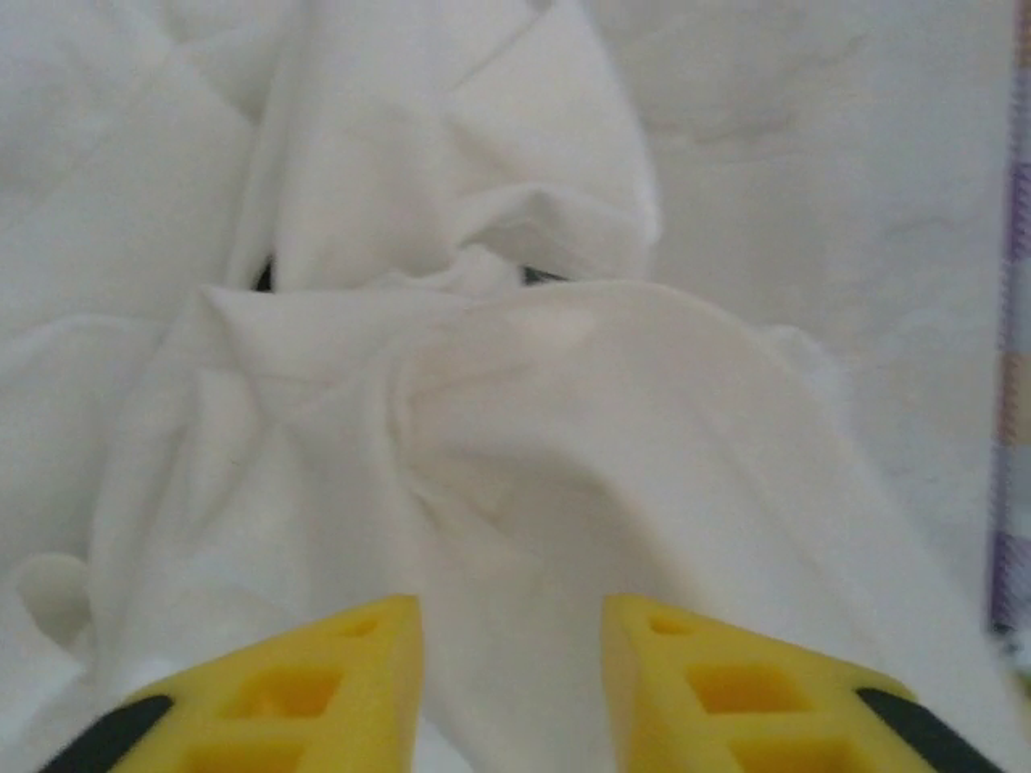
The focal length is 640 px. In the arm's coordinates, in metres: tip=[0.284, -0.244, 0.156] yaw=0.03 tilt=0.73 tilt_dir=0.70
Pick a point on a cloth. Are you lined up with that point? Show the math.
Cloth: pixel (237, 466)
Where the gripper would land if it went straight down: (376, 551)
Error right in the image ~ -0.020 m
Error up in the image ~ 0.016 m
Image right, in the arm's axes = (cos(yaw), sin(yaw)) = (cos(0.03), sin(0.03)) = (1.000, 0.030)
Image up, in the arm's axes = (-sin(yaw), cos(yaw)) = (-0.030, 1.000)
Move = error right * image right + error up * image up = -0.020 * (1.000, 0.030) + 0.016 * (-0.030, 1.000) = (-0.020, 0.015) m
New position = tip + move = (0.284, -0.244) + (-0.020, 0.015) = (0.264, -0.229) m
Length of the move = sqrt((-0.020)**2 + 0.015**2) = 0.025 m
Lined up (within 0.02 m)? 0.025 >= 0.02, so no
